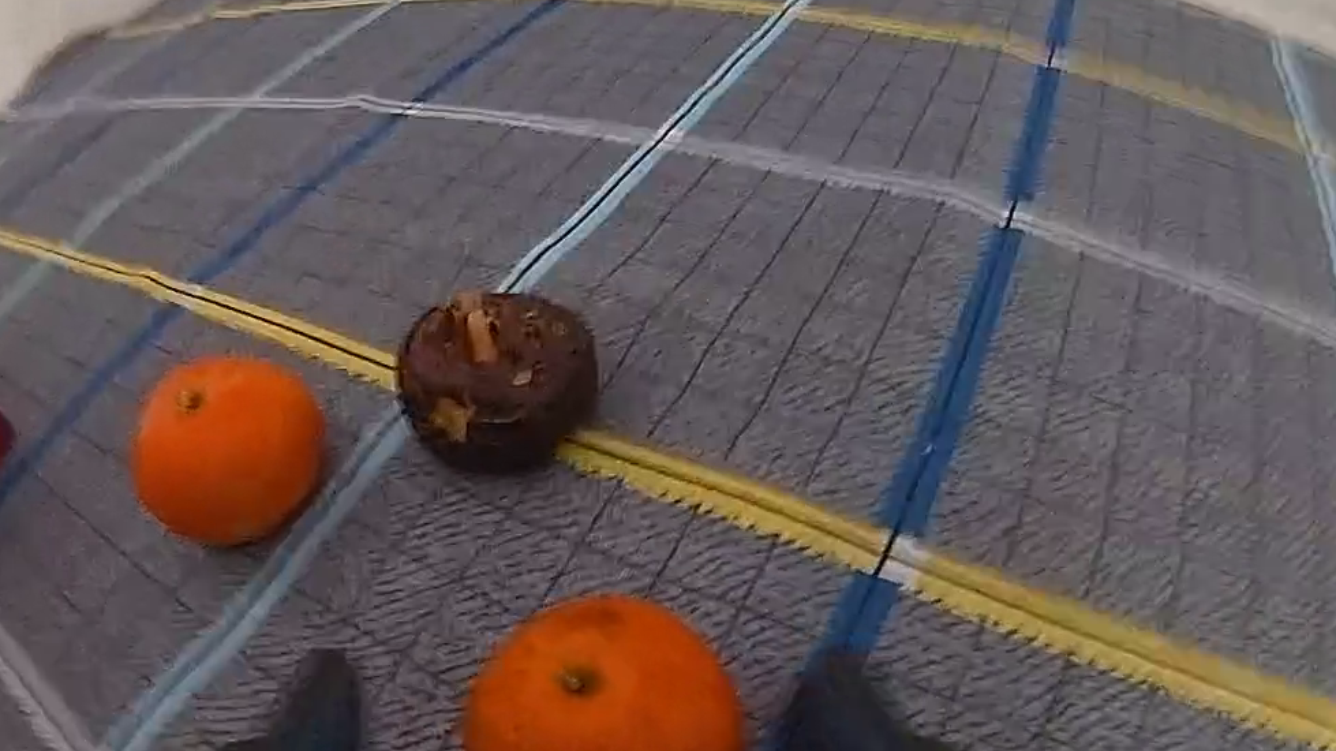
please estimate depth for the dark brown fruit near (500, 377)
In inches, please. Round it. 6 inches
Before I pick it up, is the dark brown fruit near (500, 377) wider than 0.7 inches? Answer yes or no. yes
